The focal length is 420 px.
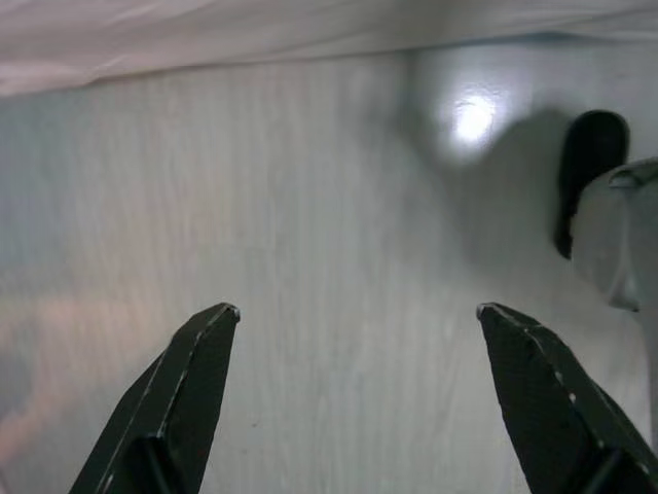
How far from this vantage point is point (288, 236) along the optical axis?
0.655 m

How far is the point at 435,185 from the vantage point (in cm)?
57.5

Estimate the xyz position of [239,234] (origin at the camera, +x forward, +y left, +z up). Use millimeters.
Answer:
(676, 152, 16)

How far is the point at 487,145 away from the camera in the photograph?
0.546 m

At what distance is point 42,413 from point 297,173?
0.907 m

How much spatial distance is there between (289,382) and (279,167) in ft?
1.272

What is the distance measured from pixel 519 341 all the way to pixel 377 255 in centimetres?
53.6

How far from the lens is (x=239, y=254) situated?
0.689 meters

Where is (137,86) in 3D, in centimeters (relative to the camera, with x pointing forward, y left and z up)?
(62.8, 29.6, 23.8)

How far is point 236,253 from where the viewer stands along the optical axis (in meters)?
0.689

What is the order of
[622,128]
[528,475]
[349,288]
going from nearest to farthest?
[528,475], [622,128], [349,288]

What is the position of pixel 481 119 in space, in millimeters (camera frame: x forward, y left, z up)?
(538, -193, 161)

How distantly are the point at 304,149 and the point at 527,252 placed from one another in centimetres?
34.3

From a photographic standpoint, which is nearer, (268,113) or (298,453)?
(268,113)

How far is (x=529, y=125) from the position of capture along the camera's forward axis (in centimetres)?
52.7

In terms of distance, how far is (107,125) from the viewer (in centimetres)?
67.6

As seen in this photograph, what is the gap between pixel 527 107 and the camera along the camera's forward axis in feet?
1.709

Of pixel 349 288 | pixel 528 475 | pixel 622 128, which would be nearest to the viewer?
pixel 528 475

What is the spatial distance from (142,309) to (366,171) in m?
0.515

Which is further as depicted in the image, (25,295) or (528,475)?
(25,295)

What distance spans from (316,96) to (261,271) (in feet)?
0.948

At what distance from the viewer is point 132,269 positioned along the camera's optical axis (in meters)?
0.772

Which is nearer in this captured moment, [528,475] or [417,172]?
[528,475]
